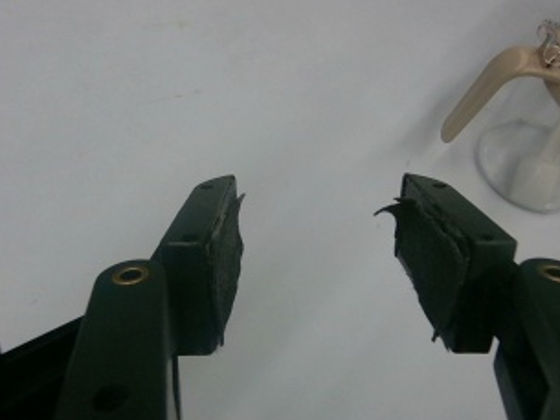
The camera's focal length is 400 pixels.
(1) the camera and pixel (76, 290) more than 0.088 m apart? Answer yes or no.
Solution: yes
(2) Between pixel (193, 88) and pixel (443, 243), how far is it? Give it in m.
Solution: 0.241 m
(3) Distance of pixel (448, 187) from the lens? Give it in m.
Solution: 0.097 m
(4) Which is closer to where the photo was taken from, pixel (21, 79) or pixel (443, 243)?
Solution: pixel (443, 243)
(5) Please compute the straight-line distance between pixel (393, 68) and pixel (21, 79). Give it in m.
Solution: 0.270 m
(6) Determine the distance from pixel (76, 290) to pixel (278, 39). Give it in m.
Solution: 0.231 m
